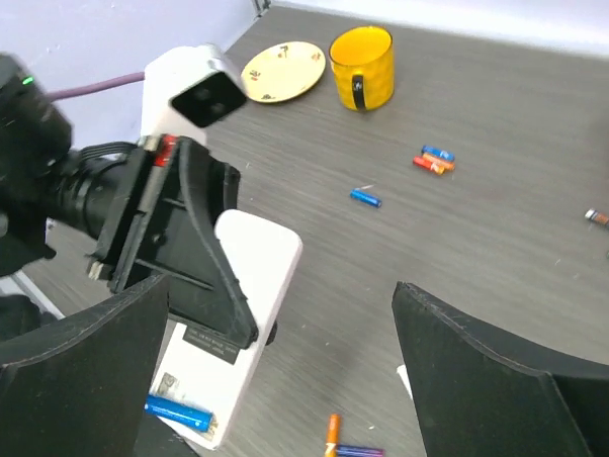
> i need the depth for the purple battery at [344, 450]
Roughly 37.4 centimeters from the viewpoint.
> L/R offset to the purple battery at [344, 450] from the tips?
5.7 centimeters right, more or less.
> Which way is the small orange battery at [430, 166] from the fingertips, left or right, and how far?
About 18.8 centimeters right.
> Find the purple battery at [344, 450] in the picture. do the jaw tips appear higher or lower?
In the picture, the jaw tips appear higher than the purple battery at [344, 450].
